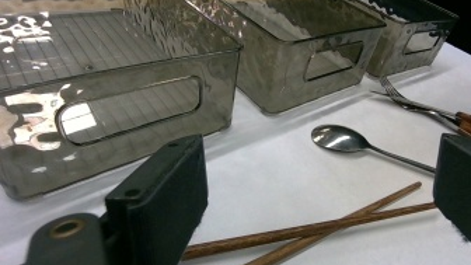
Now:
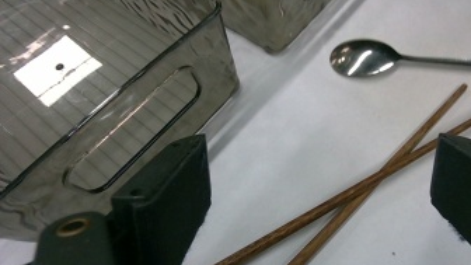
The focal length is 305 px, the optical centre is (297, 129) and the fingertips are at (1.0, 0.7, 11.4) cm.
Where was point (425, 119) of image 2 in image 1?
[381, 198]
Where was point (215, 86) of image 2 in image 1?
[207, 116]
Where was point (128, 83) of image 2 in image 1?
[138, 65]
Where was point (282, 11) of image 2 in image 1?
[285, 80]
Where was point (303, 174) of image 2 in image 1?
[260, 208]
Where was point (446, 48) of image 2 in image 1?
[409, 154]
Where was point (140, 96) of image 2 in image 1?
[145, 80]
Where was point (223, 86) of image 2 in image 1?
[213, 119]
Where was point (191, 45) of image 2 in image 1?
[209, 63]
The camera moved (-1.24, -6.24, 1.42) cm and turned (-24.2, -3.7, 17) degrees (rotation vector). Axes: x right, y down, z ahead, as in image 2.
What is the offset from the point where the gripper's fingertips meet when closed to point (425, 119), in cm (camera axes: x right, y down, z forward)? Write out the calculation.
Match in image 1: (381, 198)
Lens distortion: small
With the camera's turn undone = (381, 198) rotated by (24.2, 3.7, -17) degrees = (401, 37)
Disparity in y = 37 - 119 = -82 px
Pixels from centre = 37 - 129 = -92 px
Depth = (focal length × move down - pixels from centre × move ahead) / disparity = (305 × (-6.24) - (-92) × 1.42) / (-82) = (-1903.2 - (-130.64)) / (-82) = -1772.56 / (-82) = 21.6 cm
Right of the camera = (x - centre x) × depth / focal length = (425 - 297) × 21.6 / 305 = 9.1 cm
Down from the camera = (y - centre y) × depth / focal length = (119 - 129) × 21.6 / 305 = -0.7 cm
From the fingertips = (right, down, depth) - fingertips = (9.1, -0.7, 21.6) - (1.0, 0.7, 11.4) = (8.1, -1.4, 10.2) cm
Would closing now pinch that exact spot? no
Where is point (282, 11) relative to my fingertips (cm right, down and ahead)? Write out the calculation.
Match in image 1: (285, 80)
Lens distortion: small
With the camera's turn undone = (285, 80) rotated by (24.2, 3.7, -17) degrees = (267, -65)
Disparity in y = -65 - 11 = -76 px
Pixels from centre = -65 - 129 = -194 px
Depth = (focal length × move down - pixels from centre × move ahead) / disparity = (305 × (-6.24) - (-194) × 1.42) / (-76) = (-1903.2 - (-275.48)) / (-76) = -1627.72 / (-76) = 21.4 cm
Right of the camera = (x - centre x) × depth / focal length = (282 - 297) × 21.4 / 305 = -1.1 cm
Down from the camera = (y - centre y) × depth / focal length = (11 - 129) × 21.4 / 305 = -8.3 cm
From the fingertips = (right, down, depth) - fingertips = (-1.1, -8.3, 21.4) - (1.0, 0.7, 11.4) = (-2.1, -9.0, 10.0) cm
Would closing now pinch that exact spot? no
